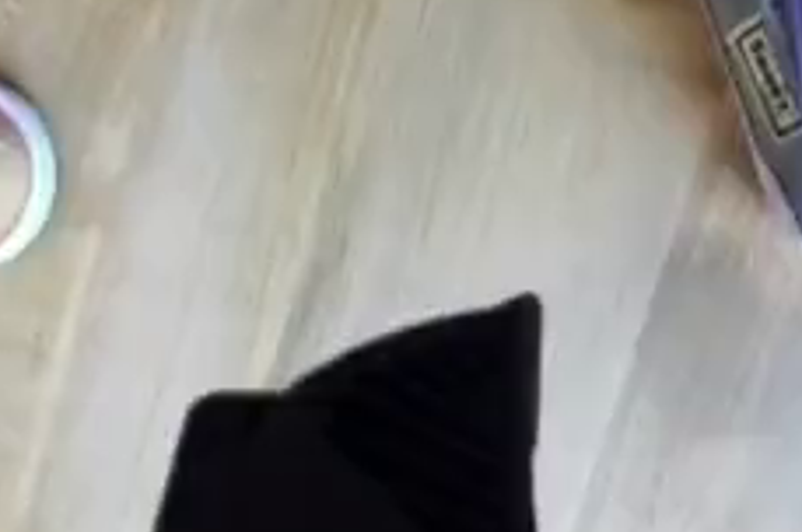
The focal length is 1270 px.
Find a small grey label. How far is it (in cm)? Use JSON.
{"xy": [754, 54], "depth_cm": 38.4}
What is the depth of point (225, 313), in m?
0.518
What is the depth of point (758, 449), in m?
0.456
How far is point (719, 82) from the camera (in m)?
0.457
